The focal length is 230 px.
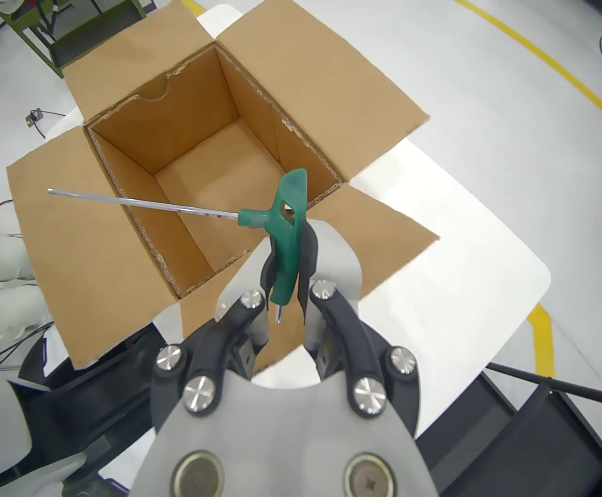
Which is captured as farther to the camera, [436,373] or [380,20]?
[380,20]

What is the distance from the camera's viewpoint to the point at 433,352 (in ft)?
1.173

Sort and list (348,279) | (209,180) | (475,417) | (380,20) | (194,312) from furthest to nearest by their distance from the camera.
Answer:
1. (380,20)
2. (475,417)
3. (209,180)
4. (194,312)
5. (348,279)

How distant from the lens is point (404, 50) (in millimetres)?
1229

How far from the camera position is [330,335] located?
0.078 metres

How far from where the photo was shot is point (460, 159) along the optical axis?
3.512 ft

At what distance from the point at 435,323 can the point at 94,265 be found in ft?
1.609

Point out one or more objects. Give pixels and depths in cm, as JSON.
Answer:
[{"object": "box", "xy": [187, 117], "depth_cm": 39.2}, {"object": "T-handle hex key", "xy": [293, 197], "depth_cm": 12.4}]

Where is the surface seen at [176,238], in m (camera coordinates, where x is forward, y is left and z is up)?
(0.339, 0.179, 0.001)

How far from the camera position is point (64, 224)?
0.256 metres

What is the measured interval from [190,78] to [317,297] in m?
0.414

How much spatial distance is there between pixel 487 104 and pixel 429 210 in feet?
4.217

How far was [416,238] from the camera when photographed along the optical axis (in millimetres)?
174

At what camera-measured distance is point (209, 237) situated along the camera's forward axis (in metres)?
0.414

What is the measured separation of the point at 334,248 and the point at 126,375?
32.94 inches

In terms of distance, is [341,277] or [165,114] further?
[165,114]

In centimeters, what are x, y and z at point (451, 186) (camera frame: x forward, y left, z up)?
(40.8, -29.5, 10.0)

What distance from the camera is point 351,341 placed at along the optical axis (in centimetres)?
7.1
